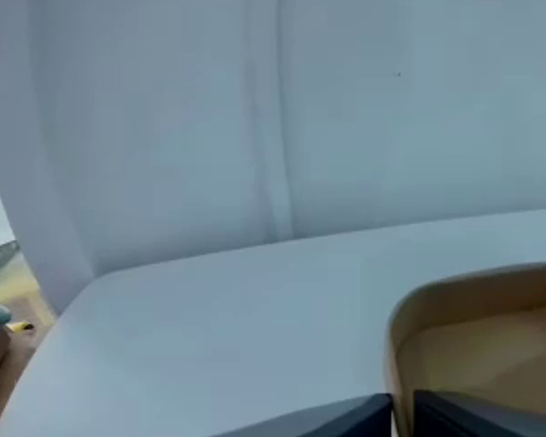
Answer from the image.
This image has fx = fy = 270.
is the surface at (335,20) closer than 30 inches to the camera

Yes.

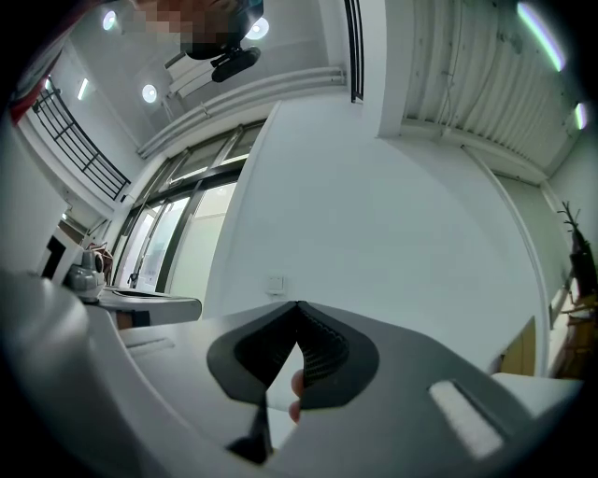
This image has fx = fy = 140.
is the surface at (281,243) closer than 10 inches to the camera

No.

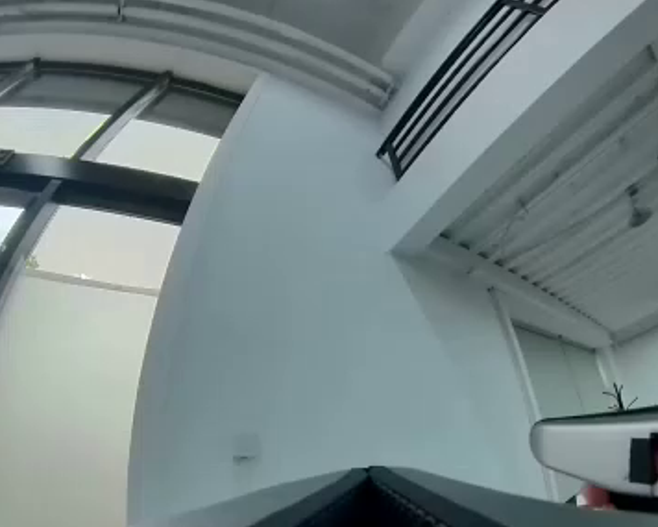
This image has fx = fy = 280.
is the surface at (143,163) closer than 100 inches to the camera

Yes.

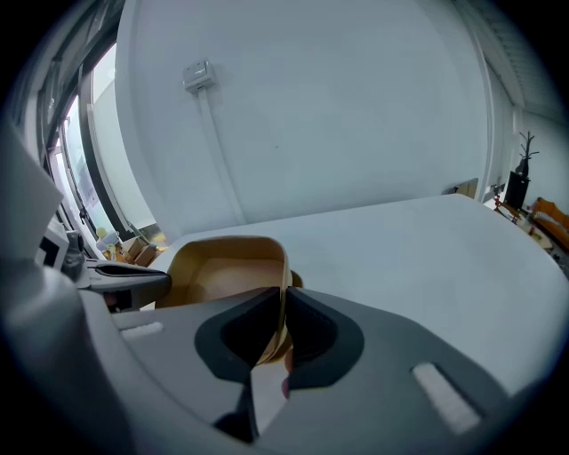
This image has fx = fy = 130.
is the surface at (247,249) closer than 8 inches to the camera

Yes.

